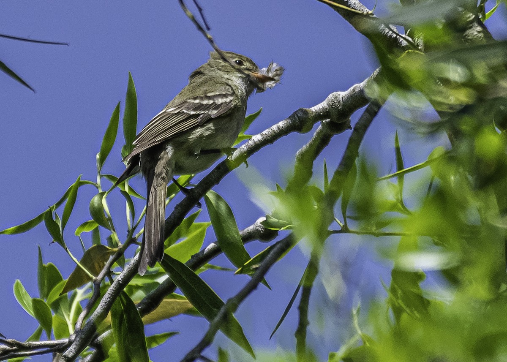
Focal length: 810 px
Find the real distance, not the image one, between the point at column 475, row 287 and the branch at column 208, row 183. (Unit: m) 0.207 metres
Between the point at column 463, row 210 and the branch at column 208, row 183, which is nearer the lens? the point at column 463, row 210
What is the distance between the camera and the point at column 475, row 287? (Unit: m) 0.238 metres
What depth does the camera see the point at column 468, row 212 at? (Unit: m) 0.242 metres
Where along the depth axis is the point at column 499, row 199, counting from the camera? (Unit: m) 0.244 metres
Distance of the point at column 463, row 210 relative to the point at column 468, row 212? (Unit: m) 0.002 metres
